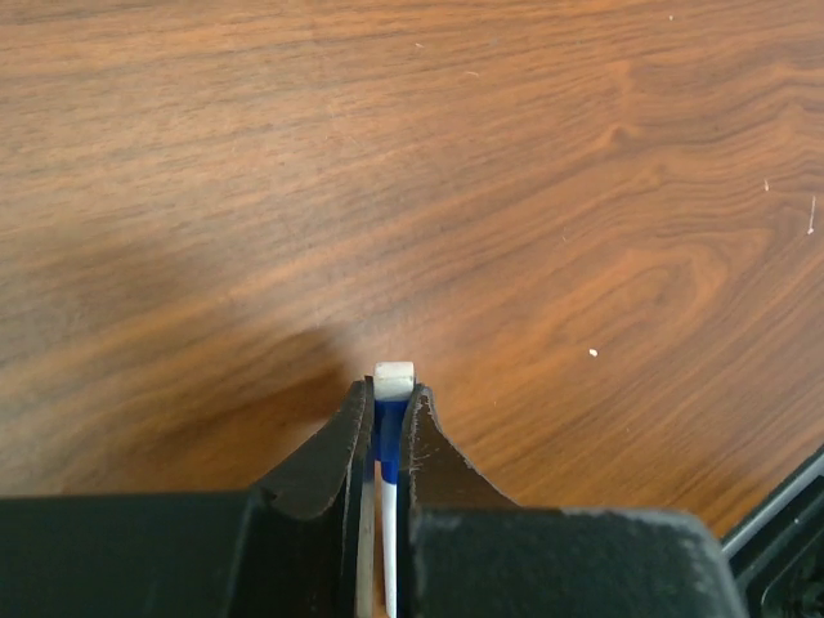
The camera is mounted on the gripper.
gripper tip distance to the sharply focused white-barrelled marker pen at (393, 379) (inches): 0.4
